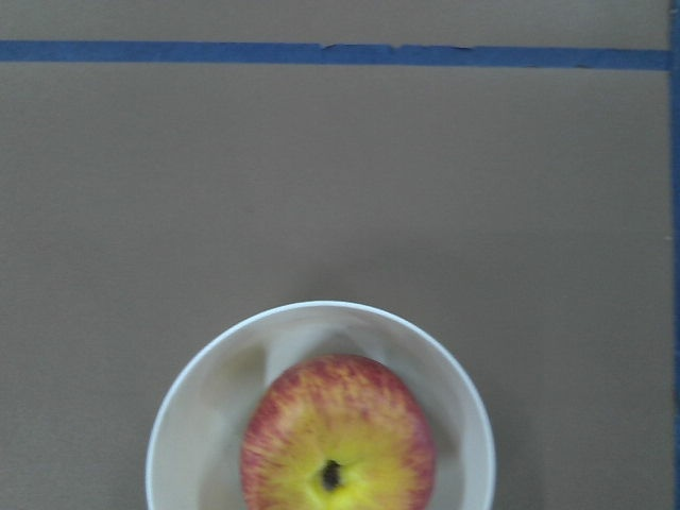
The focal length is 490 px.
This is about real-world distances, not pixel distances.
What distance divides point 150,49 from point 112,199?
0.232ft

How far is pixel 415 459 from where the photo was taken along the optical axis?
0.594ft

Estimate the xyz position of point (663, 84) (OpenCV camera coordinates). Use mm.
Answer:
(151, -81, 229)

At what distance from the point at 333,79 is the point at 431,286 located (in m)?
0.105

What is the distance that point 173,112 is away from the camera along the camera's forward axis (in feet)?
0.734

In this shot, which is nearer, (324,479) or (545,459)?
(324,479)

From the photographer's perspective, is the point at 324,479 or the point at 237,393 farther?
the point at 237,393

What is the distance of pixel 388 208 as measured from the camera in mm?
223

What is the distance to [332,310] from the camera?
0.602 feet

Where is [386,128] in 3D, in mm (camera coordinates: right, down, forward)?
(21, -59, 225)

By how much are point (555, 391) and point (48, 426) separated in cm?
22.5

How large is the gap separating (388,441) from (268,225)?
10.4 cm

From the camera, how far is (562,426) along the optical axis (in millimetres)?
219

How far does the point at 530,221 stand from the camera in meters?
0.224

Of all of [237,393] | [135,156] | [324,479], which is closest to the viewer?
[324,479]

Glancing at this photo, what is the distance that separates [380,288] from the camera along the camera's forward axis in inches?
8.72

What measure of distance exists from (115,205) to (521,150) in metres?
0.186

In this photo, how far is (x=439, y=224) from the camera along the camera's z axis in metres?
0.223

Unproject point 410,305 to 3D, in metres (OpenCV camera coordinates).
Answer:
(0.032, 0.022, 0.221)

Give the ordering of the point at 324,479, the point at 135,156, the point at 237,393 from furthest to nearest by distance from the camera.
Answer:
the point at 135,156, the point at 237,393, the point at 324,479

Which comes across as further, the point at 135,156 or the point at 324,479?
the point at 135,156

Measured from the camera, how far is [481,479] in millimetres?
181

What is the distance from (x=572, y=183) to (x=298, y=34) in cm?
14.3
